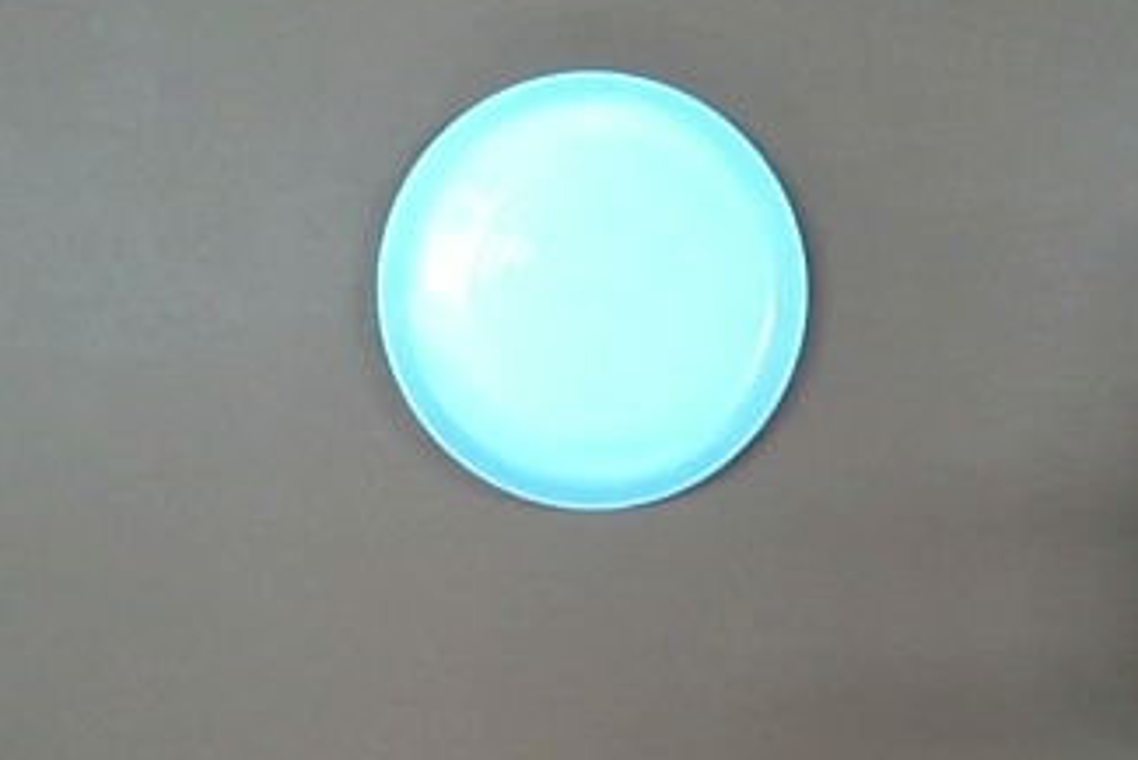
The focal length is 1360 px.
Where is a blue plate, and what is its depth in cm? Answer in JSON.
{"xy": [593, 271], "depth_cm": 59.1}
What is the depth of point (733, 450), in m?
0.599
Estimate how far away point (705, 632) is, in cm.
62.8
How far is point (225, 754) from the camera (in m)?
0.635
